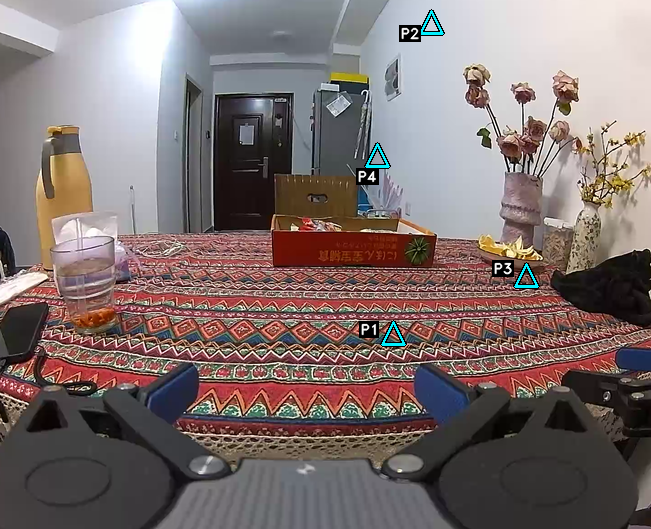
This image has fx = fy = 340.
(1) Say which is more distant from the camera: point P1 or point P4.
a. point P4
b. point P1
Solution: a
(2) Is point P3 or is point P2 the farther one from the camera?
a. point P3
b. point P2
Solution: b
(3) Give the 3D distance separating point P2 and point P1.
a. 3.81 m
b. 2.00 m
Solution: b
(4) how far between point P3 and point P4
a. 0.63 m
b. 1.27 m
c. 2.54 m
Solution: c
